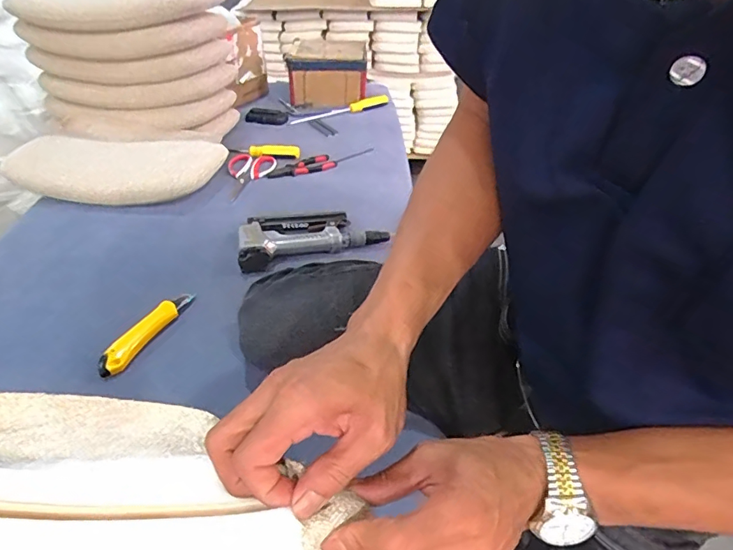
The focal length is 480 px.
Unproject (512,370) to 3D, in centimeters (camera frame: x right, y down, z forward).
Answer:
(14.8, 9.8, 50.4)

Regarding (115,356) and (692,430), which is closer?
(692,430)

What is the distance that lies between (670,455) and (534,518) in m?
0.086

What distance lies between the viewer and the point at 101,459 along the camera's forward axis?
0.285 metres

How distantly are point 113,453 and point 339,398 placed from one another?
6.02 inches

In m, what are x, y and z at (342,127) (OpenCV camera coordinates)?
(-0.065, -0.379, 1.226)

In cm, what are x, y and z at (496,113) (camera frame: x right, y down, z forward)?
(8.4, -10.6, 32.1)

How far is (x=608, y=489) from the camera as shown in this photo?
0.296m

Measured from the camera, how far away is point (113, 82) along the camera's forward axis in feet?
3.289

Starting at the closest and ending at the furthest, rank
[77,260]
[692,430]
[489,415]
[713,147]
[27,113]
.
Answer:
1. [713,147]
2. [692,430]
3. [489,415]
4. [77,260]
5. [27,113]

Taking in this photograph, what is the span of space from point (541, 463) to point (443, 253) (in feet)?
0.486

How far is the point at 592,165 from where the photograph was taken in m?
0.254

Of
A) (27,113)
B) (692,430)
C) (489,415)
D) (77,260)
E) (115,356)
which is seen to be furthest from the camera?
(27,113)

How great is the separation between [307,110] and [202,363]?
0.882 m

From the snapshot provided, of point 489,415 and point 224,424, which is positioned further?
point 489,415

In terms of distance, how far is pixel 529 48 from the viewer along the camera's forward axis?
27.2cm

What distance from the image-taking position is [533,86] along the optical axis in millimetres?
275

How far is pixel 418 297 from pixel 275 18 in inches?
84.32

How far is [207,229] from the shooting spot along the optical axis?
845mm

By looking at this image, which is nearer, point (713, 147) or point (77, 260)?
point (713, 147)

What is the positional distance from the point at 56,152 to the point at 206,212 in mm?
379

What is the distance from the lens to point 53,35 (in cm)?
89.2

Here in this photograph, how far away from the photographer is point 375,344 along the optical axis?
0.297 metres
